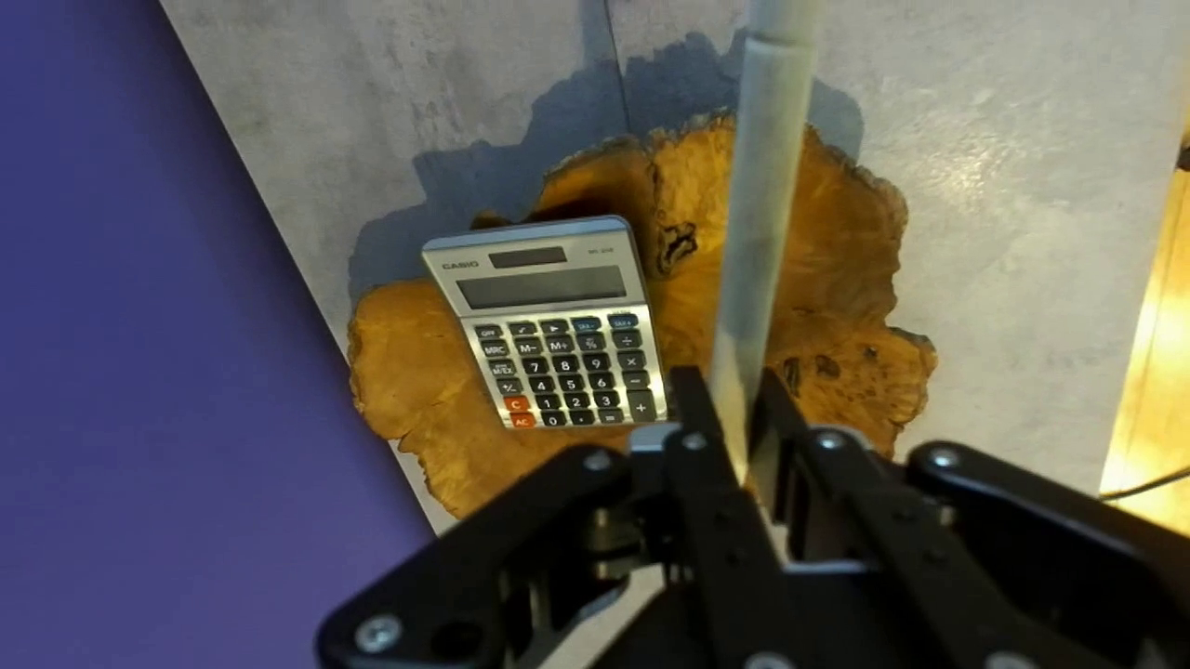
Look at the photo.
Input: The calculator — how wide is it in reality?
Output: 9.6 cm
Input: Please report the distance between the lens and the calculator.
Output: 31.6 cm
